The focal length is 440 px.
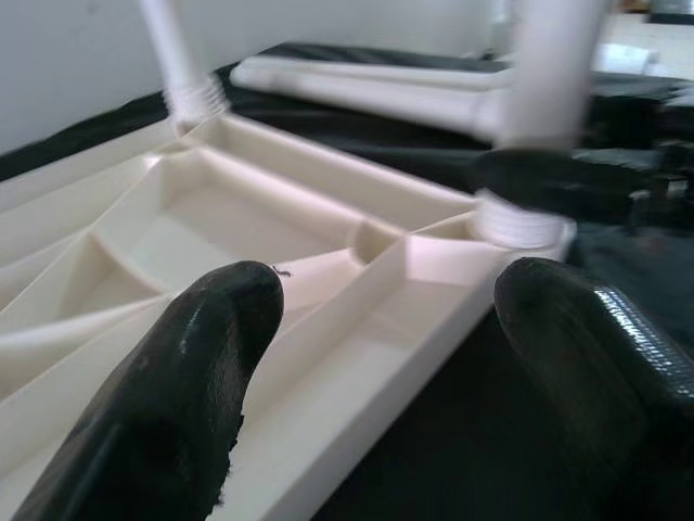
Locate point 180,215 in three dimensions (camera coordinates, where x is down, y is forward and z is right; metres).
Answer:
(-0.033, 0.318, -0.123)

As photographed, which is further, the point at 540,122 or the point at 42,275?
the point at 42,275

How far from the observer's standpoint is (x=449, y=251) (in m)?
0.23

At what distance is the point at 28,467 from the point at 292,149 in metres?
0.25

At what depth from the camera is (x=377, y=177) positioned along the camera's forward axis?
1.003ft

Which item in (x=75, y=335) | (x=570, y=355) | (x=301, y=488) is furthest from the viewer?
(x=75, y=335)

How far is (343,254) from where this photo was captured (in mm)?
242

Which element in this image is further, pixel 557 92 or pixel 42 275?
pixel 42 275

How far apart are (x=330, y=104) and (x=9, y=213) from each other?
285 mm

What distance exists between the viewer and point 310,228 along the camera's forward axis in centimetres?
28.5

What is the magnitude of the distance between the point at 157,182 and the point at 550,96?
0.28m

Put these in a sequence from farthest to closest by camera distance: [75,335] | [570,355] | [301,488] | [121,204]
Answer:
[121,204]
[75,335]
[301,488]
[570,355]

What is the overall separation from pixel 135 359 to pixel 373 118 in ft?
1.28

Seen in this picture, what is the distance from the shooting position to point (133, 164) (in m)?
0.35

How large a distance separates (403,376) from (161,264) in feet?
0.55

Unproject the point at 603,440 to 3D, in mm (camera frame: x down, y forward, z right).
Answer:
(27, 66, 38)

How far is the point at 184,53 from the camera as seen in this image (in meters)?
0.34

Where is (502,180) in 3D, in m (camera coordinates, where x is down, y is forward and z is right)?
(-0.036, 0.195, 0.067)

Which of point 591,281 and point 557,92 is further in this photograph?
point 557,92

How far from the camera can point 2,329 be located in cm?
22.9

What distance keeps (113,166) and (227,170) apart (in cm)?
9.1

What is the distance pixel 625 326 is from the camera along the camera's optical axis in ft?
0.22

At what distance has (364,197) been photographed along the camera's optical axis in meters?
0.32
